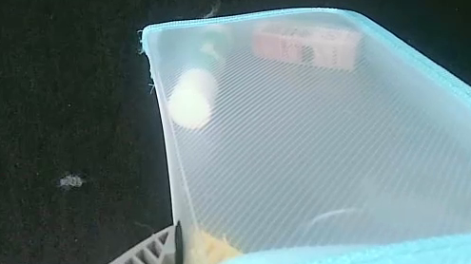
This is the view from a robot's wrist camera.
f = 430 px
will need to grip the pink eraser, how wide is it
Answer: 2.1 centimetres
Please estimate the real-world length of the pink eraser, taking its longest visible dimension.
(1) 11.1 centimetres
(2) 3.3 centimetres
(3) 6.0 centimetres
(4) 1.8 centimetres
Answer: (3)
